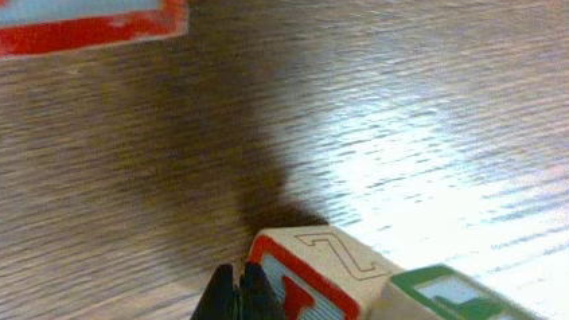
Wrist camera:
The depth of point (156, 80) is 9 cm.
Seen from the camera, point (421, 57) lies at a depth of 12 cm.
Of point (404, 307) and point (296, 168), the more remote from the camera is point (296, 168).
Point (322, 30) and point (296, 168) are 3 cm apart.
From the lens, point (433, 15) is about 12 cm away.
